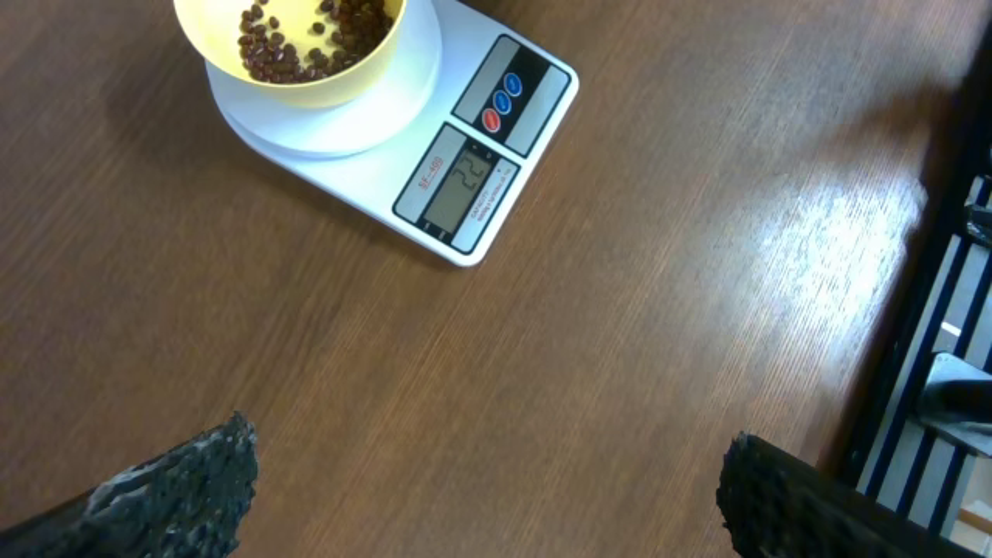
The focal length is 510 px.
Query: What about the scale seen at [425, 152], within 18 cm of the jaw tips?
A: Yes B: No
Result: B
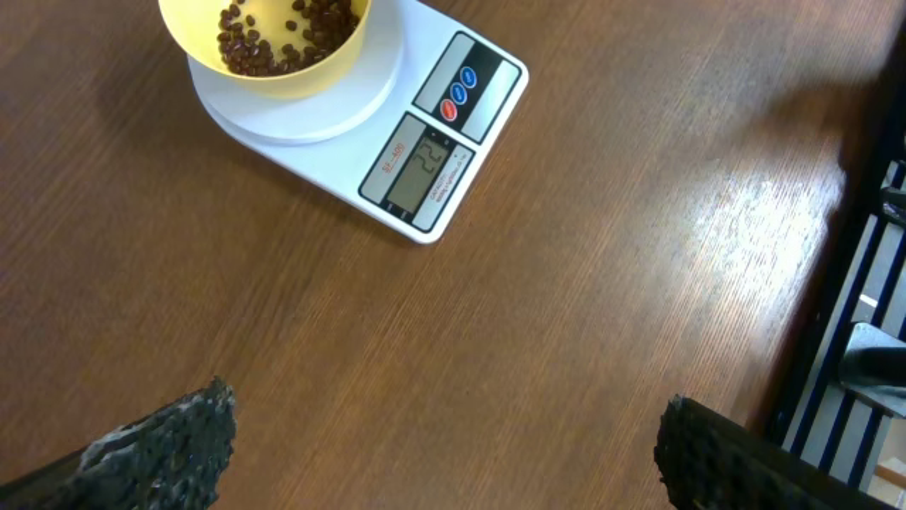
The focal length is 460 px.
Query: What about the bowl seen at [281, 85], within 40 cm of the jaw tips?
A: No B: Yes
Result: B
